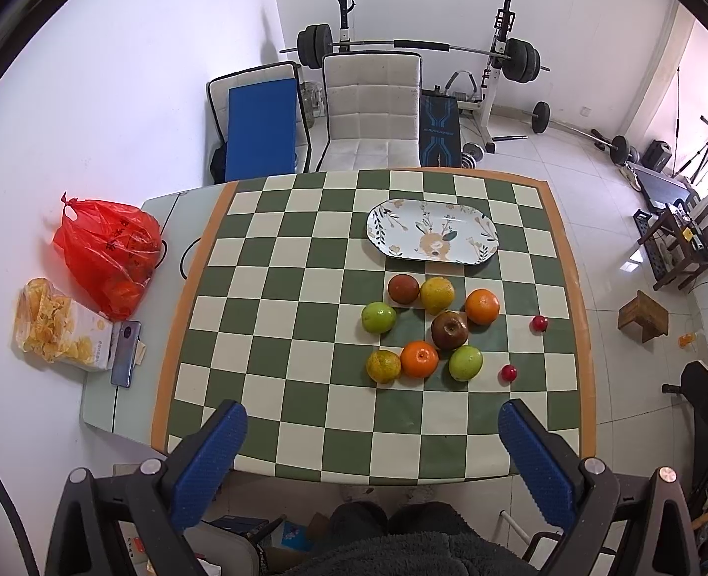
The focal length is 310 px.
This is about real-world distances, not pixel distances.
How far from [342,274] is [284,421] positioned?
0.305 m

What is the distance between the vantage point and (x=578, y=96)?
1.698m

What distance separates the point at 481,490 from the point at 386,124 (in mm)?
1610

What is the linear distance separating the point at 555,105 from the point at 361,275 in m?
2.671

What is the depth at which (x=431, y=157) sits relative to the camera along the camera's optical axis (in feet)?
5.376

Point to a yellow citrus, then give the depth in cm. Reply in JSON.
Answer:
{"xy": [437, 295], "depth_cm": 51.5}

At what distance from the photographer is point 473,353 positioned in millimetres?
466

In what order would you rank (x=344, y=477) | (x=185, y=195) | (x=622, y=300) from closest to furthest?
(x=344, y=477) → (x=185, y=195) → (x=622, y=300)

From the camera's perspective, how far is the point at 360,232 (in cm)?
65.6

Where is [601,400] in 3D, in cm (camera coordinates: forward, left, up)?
(104.5, -120.5, -52.7)

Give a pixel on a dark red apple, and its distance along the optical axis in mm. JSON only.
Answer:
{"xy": [449, 330], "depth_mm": 485}

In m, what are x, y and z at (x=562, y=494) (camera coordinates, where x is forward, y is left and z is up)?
(0.056, -0.058, -0.057)

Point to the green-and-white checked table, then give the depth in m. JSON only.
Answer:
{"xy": [280, 332], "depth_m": 0.564}

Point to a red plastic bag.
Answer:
(106, 253)

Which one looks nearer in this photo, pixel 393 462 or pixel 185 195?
pixel 393 462

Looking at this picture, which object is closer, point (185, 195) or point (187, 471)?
point (187, 471)

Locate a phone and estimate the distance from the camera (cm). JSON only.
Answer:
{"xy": [125, 347], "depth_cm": 56.6}

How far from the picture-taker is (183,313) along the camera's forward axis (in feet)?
1.976

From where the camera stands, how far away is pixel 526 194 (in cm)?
68.7

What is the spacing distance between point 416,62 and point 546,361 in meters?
1.159

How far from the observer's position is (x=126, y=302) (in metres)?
0.582

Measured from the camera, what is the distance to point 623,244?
4.768 feet

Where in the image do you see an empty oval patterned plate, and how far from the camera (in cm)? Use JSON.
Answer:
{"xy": [431, 231], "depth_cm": 63.6}
